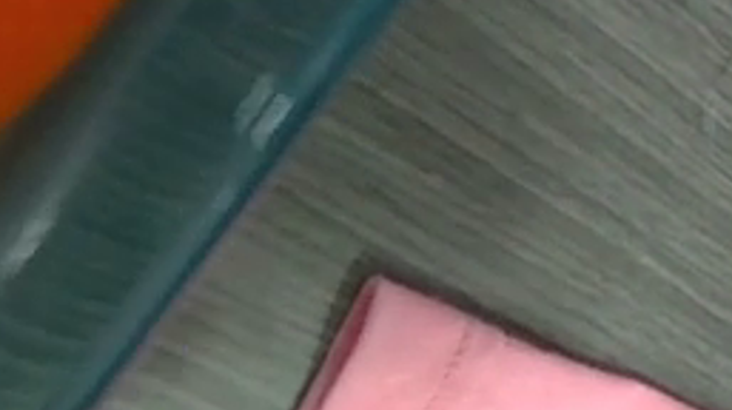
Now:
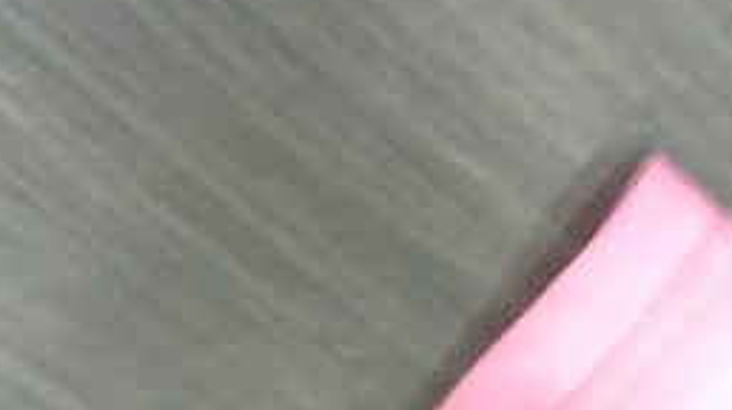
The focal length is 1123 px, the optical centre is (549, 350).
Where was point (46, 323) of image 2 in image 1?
out of view
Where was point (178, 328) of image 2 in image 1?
out of view
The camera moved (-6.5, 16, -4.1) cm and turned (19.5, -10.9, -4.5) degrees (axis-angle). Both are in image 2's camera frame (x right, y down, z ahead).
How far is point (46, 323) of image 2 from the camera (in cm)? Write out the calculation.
Same point in image 1: out of view, so can't triangulate
Depth by eye: about 18.6 cm
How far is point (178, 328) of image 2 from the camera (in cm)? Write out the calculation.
Same point in image 1: out of view, so can't triangulate
Depth by eye: about 19.1 cm
